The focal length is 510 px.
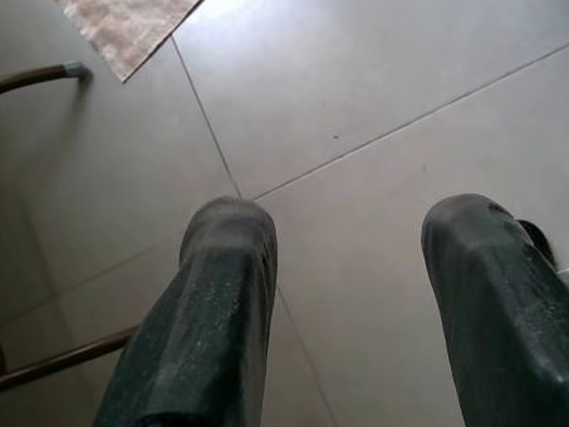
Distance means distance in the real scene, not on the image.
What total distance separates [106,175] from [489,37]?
59.1 cm

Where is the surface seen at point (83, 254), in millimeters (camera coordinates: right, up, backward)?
(-323, -66, -844)

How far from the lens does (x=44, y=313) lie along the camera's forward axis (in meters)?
0.875

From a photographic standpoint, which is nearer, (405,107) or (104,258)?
(405,107)

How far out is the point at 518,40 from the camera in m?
0.604

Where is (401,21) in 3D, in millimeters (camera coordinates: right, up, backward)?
(153, 251, -650)

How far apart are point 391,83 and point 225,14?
0.261m

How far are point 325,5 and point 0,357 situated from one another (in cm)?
66.6

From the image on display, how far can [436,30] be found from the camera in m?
0.635

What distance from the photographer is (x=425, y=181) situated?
2.113 ft

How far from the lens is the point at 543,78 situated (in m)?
0.596

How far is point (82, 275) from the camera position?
0.848 m

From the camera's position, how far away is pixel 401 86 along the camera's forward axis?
65.2cm

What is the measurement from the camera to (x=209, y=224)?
0.087 metres

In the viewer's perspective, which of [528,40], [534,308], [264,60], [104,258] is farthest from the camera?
[104,258]

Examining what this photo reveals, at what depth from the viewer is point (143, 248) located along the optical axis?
0.796 m

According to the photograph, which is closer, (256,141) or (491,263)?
(491,263)

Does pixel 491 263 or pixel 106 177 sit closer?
pixel 491 263

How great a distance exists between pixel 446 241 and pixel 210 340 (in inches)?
1.87

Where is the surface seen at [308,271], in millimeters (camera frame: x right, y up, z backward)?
(34, -80, -698)

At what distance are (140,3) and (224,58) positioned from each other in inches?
6.49

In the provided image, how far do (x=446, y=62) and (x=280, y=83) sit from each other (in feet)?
0.735

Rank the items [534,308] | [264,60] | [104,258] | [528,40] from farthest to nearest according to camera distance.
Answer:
[104,258] > [264,60] > [528,40] > [534,308]
